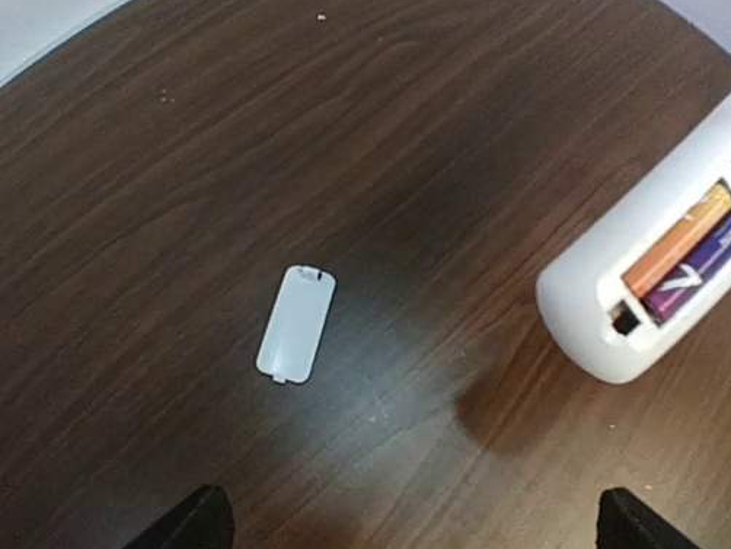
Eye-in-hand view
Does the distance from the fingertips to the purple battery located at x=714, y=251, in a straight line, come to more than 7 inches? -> no
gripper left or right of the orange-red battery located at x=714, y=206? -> left
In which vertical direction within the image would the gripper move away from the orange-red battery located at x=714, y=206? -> down
